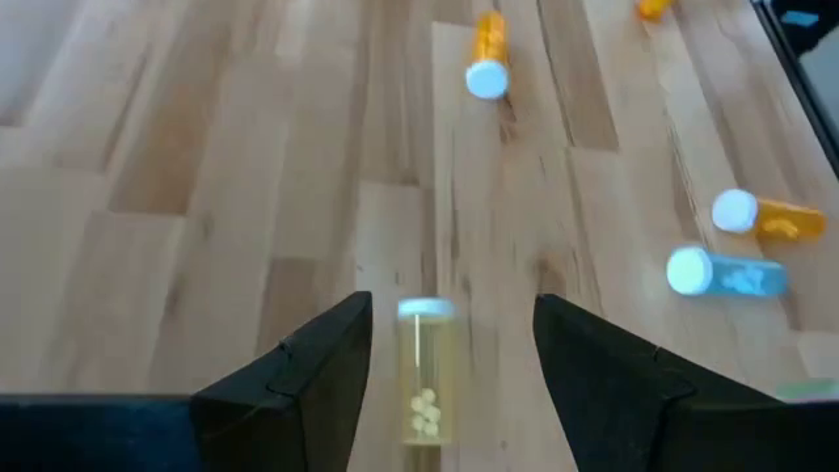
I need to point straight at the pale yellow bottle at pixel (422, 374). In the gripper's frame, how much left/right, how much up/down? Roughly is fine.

left by 1 cm and down by 8 cm

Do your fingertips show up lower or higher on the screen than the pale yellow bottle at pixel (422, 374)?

higher

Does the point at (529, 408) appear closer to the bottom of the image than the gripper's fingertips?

yes

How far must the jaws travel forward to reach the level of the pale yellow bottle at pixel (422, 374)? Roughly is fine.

8 cm

